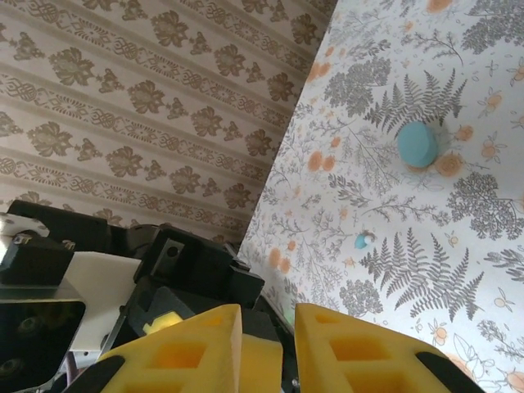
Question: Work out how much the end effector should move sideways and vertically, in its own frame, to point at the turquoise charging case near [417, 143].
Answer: right by 19.1 centimeters, down by 3.6 centimeters

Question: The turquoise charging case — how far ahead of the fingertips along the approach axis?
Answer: approximately 31.2 centimeters

